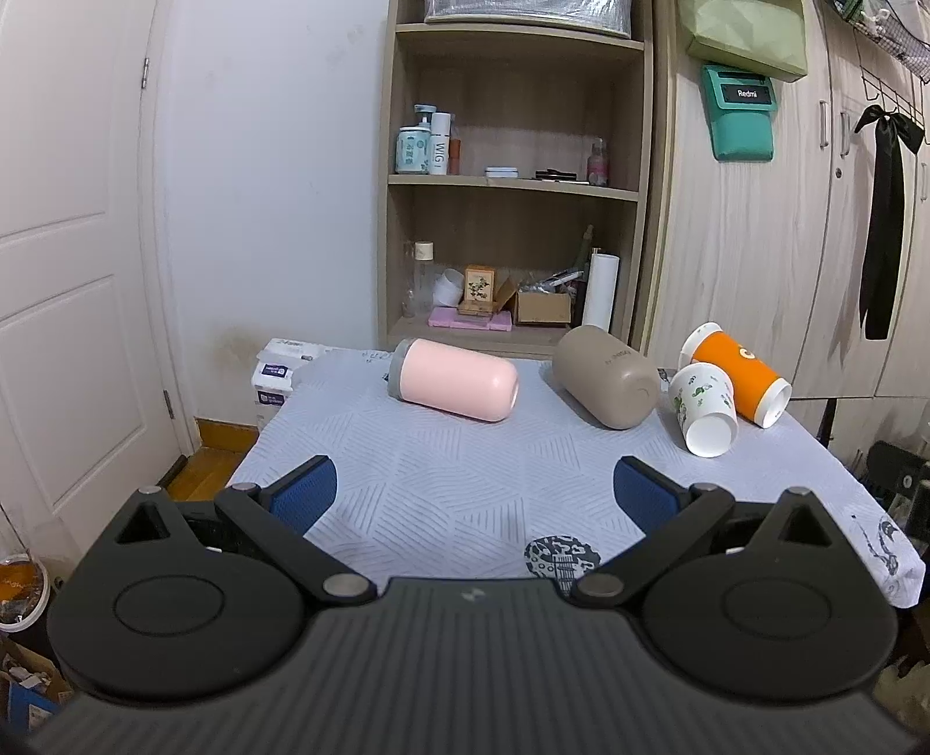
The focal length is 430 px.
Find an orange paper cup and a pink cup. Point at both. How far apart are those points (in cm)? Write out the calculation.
Orange paper cup: at (760, 394), depth ~ 39.9 cm
Pink cup: at (460, 381), depth ~ 39.3 cm
Difference across the image ~ 32.9 cm
Depth difference = 39.9 - 39.3 = 0.6 cm
Straight-line distance = sqrt(difference across the image**2 + depth difference**2) = sqrt(32.9**2 + 0.6**2) = 32.9 cm
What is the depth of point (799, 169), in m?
0.590
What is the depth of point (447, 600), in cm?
5.6
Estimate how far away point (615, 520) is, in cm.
28.6
